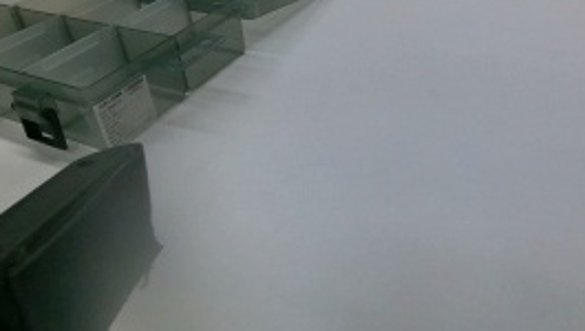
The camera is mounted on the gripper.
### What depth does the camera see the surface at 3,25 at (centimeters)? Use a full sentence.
The surface at 3,25 has a depth from the camera of 33.6 cm.

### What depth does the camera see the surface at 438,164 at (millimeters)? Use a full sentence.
The range from the camera to the surface at 438,164 is 229 mm.

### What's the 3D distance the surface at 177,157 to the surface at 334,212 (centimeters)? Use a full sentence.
The distance separating the surface at 177,157 and the surface at 334,212 is roughly 9.2 cm.

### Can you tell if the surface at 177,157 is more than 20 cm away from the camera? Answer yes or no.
Yes

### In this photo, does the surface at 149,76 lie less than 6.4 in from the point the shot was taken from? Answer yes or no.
No

